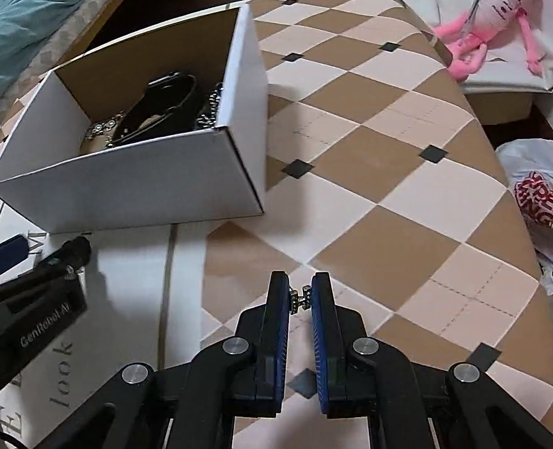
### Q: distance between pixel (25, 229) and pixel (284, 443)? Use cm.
25.5

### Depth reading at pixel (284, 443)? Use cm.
12.4

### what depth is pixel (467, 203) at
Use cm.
15.7

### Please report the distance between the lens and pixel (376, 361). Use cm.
7.1

